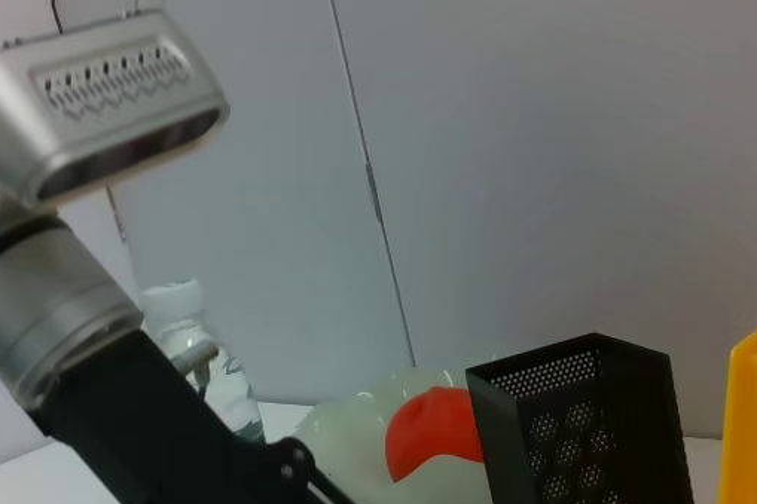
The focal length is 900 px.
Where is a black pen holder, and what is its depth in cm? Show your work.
Location: (589, 476)
Edge pixels: (493, 499), (686, 457)
Size in pixels = √((686 - 493)² + (499 - 457)²) = 198 px
Actual size ≈ 9.4 cm
Depth = focal length × actual size / size in pixels = 900 × 9.4 / 198 = 42.7 cm
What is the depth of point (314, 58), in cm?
72.4
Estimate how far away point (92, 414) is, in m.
0.321
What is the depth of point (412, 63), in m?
0.655
